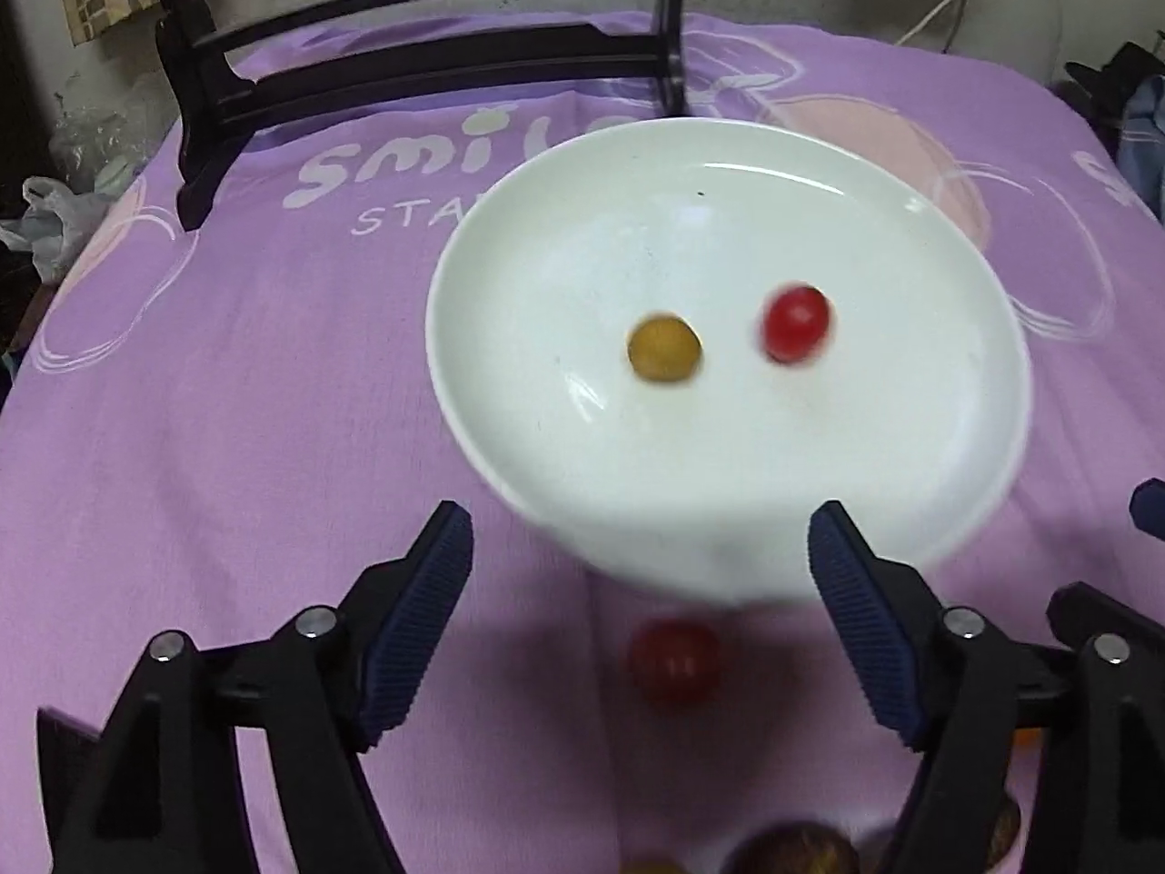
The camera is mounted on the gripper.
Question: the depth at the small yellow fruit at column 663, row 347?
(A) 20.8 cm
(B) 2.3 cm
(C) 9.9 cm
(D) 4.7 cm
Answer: A

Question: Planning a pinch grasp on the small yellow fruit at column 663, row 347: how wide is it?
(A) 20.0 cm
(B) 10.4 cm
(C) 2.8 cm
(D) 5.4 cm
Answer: C

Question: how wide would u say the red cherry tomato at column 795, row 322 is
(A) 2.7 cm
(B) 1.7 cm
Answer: A

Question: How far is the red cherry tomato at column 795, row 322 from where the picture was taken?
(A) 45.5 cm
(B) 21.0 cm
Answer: B

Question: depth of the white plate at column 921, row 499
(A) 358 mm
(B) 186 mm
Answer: B

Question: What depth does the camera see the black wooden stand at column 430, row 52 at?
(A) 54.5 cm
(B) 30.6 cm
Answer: B

